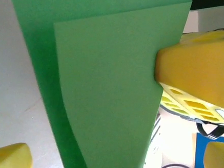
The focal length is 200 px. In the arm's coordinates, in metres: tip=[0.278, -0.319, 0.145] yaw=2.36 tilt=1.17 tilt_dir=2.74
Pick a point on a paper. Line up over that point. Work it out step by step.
Paper: pixel (109, 83)
Where the gripper would land: (117, 153)
Offset right in the image: about -0.013 m
Offset up in the image: about 0.034 m
Image right, in the arm's axes = (cos(yaw), sin(yaw)) = (cos(2.36), sin(2.36)) = (-0.710, 0.704)
Image up, in the arm's axes = (-sin(yaw), cos(yaw)) = (-0.704, -0.710)
Move = offset right * image right + offset up * image up = -0.013 * (-0.710, 0.704) + 0.034 * (-0.704, -0.710) = (-0.015, -0.033) m
Goal = tip + move = (0.278, -0.319) + (-0.015, -0.033) = (0.263, -0.352) m
Length of the move = sqrt((-0.015)^2 + (-0.033)^2) = 0.036 m
Lined up to begin with (within 0.02 m)? 0.036 >= 0.02, so no
